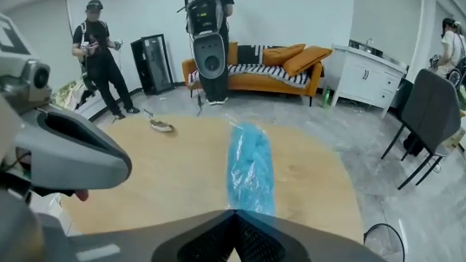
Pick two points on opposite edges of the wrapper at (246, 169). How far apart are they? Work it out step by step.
Real size ≈ 4.6 cm
Edges: (227, 170), (273, 168)
Size in pixels = √((273 - 227)² + (170 - 168)²) = 46 px
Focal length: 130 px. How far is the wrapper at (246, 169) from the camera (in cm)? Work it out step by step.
Depth = focal length · real size / size in pixels = 130 · 4.6 / 46 = 13.0 cm
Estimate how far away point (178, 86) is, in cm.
238.4
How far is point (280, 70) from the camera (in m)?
1.36
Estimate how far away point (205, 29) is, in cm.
106.0
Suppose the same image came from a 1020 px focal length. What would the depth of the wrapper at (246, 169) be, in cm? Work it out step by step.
Depth = focal length · real size / size in pixels = 1020 · 4.6 / 46 = 102.0 cm
